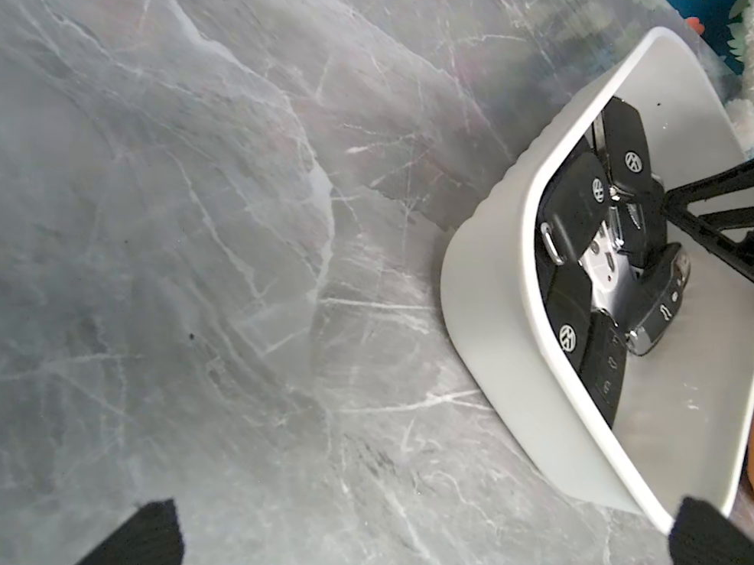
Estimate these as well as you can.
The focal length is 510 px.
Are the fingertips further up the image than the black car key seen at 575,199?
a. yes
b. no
b.
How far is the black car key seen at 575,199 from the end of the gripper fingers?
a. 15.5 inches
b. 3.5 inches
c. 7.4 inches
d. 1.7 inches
c.
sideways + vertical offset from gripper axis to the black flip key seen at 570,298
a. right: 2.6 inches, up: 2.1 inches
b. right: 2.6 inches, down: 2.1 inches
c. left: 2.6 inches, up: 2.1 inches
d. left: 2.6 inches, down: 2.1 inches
b.
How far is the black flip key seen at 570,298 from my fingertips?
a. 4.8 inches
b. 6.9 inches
b.
